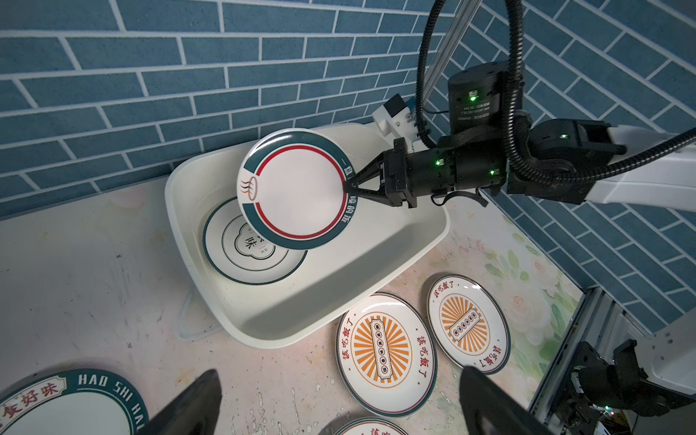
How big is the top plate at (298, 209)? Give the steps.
Physical size ~ 17.5 cm
Edges: (288, 129), (304, 249)
Apparent size = sqrt((304 - 288)**2 + (249 - 129)**2) = 121 px
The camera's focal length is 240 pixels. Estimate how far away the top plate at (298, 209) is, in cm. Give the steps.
Distance = focal length * physical size / apparent size = 240 * 17.5 / 121 = 34.7 cm
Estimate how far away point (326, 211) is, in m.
0.378
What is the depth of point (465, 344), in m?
0.467
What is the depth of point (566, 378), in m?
0.486
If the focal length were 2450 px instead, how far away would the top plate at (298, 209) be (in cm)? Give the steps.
Distance = focal length * physical size / apparent size = 2450 * 17.5 / 121 = 354.3 cm
